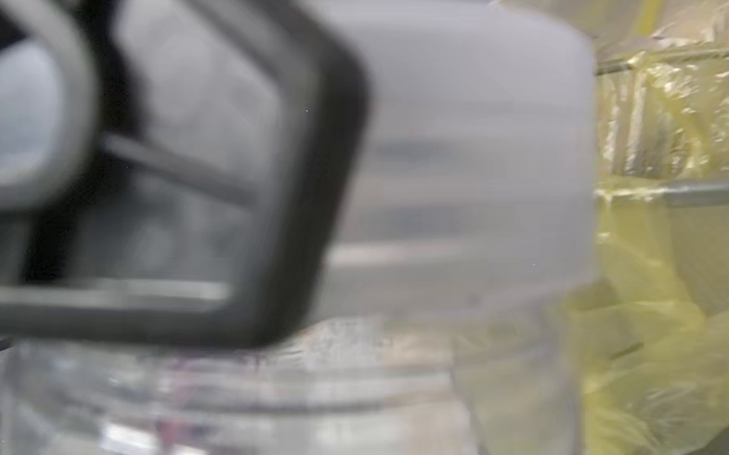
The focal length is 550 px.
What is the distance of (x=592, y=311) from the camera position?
0.724ft

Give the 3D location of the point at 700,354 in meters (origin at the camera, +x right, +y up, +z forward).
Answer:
(0.114, -0.042, 0.208)

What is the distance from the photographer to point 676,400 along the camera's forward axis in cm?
20.5

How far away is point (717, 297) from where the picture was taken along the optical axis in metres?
0.216

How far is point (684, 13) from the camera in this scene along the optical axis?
1.263 feet

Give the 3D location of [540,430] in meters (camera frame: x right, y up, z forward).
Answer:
(0.020, -0.022, 0.067)

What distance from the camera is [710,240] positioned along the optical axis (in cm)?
21.1

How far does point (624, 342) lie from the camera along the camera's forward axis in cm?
21.9

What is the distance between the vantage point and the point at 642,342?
8.50 inches

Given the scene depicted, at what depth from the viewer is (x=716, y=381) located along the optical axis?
202mm

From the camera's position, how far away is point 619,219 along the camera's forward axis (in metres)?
0.215
